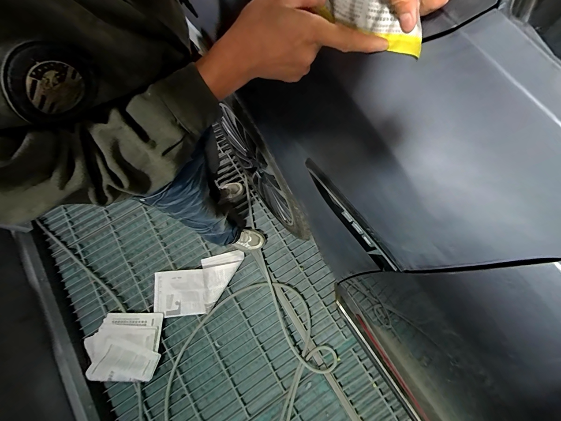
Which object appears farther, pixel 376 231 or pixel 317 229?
pixel 317 229

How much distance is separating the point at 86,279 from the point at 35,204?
1144 mm

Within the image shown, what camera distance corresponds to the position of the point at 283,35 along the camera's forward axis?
257 mm

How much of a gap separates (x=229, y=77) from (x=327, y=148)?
164 mm

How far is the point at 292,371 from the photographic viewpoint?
3.550 ft

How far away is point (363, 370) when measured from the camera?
1.09 meters

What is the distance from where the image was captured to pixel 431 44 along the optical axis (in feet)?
0.79

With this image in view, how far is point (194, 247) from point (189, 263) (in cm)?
8.2

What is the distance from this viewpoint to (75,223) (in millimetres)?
1251

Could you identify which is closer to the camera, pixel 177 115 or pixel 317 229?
pixel 177 115

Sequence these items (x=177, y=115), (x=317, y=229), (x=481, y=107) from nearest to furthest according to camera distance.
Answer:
(x=481, y=107) < (x=177, y=115) < (x=317, y=229)

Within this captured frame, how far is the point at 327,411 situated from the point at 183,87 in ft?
4.18

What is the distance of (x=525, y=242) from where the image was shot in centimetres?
23.1

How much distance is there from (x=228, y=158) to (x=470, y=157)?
125.0cm

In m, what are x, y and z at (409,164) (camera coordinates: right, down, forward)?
(0.145, -0.052, 0.286)

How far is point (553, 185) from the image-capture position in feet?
0.68

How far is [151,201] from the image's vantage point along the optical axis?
0.52m

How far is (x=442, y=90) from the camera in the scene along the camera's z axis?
0.24 meters

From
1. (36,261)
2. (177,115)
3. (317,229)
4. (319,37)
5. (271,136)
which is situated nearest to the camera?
(319,37)

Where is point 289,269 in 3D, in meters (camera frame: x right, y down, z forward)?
(0.043, 0.282, 1.215)

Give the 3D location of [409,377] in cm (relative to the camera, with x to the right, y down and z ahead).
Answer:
(31.7, 41.0, 62.6)

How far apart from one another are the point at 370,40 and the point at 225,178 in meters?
1.18

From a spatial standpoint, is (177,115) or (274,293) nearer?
(177,115)
